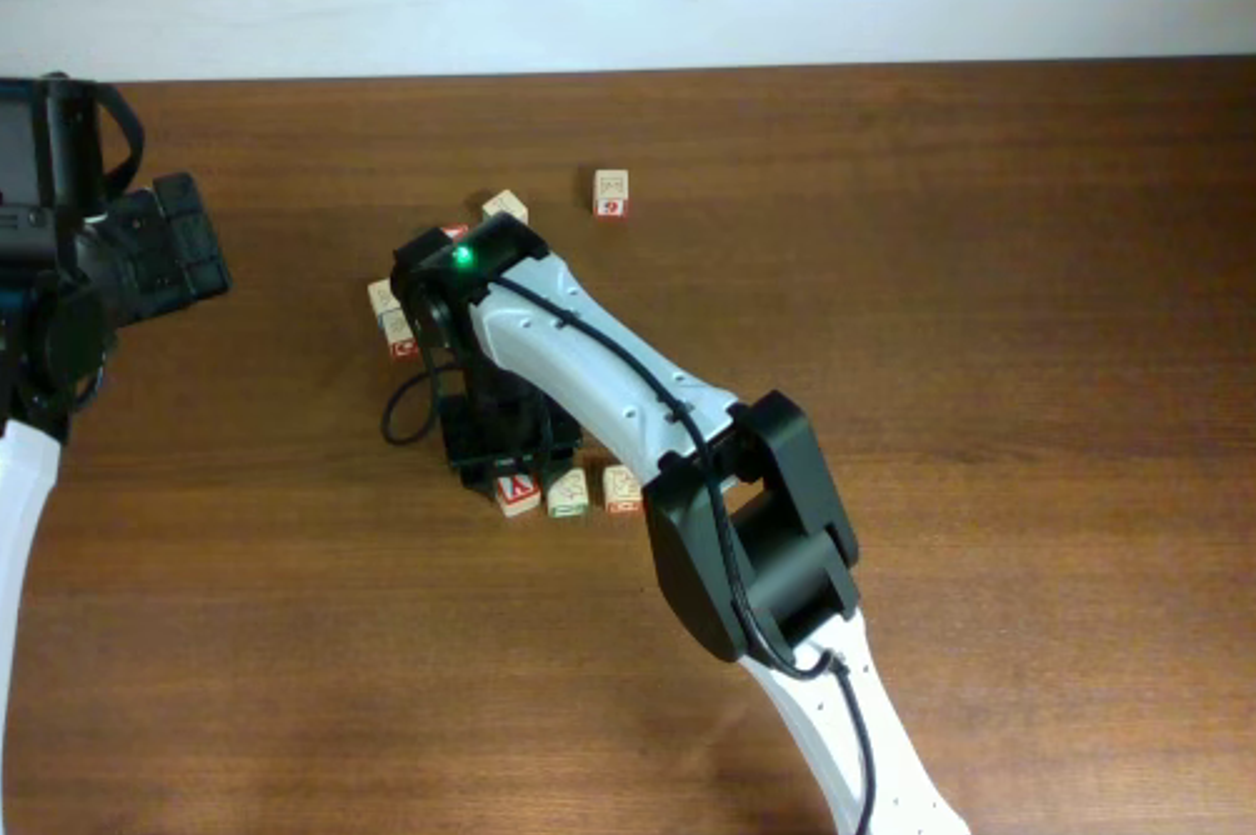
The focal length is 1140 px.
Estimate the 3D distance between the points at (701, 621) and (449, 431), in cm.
29.3
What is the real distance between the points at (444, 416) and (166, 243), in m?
0.30
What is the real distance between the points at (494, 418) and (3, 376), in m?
0.43
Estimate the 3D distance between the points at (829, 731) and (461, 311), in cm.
31.8
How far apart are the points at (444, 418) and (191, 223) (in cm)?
28.7
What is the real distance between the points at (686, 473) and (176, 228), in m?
0.30
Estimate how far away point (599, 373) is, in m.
0.62
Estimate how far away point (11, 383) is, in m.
0.41
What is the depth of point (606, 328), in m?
0.64
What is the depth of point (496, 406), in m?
0.79
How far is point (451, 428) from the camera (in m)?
0.85
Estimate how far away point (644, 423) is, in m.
0.59
